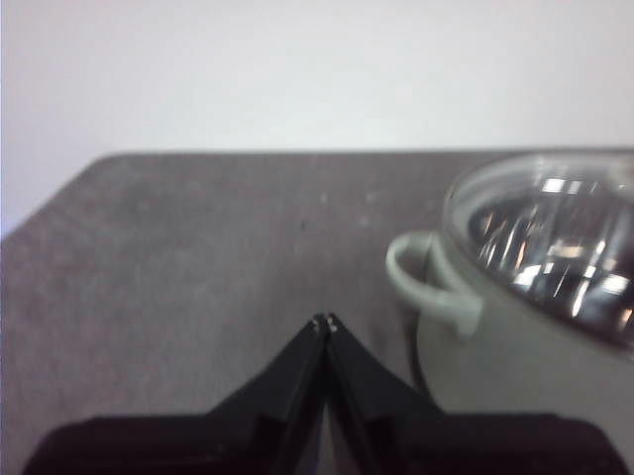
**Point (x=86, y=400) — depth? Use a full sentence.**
In this image, the depth of point (x=86, y=400) is roughly 32.3 cm.

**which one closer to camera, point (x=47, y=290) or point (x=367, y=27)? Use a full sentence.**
Looking at point (x=47, y=290) and point (x=367, y=27), the camera sits closer to point (x=47, y=290).

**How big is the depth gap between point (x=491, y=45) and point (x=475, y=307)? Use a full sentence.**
From the viewpoint, point (x=491, y=45) is farther than point (x=475, y=307) by approximately 49.1 cm.

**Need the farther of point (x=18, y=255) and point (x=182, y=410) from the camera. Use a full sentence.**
In terms of distance to the camera, between point (x=18, y=255) and point (x=182, y=410) the larger belongs to point (x=18, y=255).

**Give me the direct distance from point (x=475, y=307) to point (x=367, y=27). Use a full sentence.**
Going straight from point (x=475, y=307) to point (x=367, y=27) covers 59.8 cm.

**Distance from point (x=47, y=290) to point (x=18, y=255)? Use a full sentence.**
Taking depth into account, point (x=18, y=255) and point (x=47, y=290) are 9.1 cm apart.

